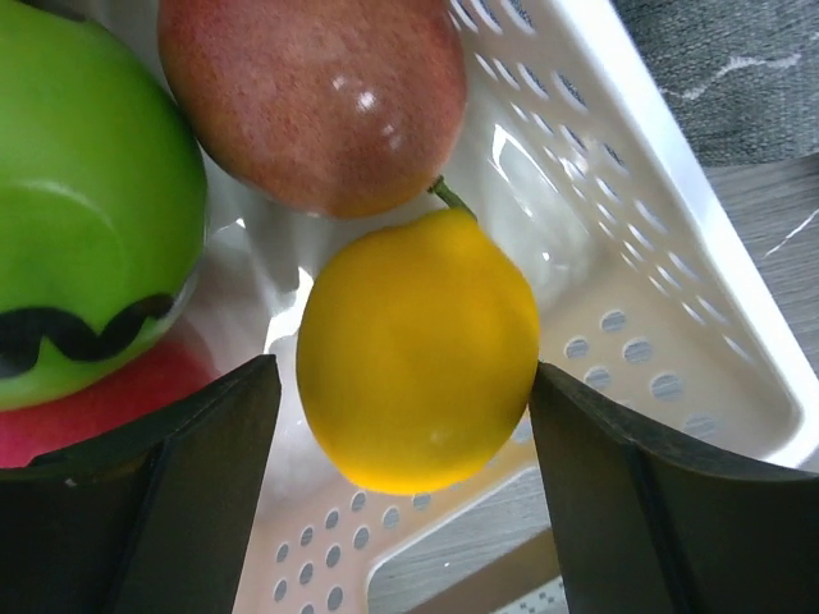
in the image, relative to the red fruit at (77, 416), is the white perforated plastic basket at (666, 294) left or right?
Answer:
right
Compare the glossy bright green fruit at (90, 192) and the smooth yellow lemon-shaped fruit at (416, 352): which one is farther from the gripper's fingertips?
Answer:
the glossy bright green fruit
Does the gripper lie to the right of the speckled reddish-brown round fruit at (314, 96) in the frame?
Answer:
yes
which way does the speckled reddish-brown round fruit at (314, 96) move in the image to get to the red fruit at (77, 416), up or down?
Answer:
down
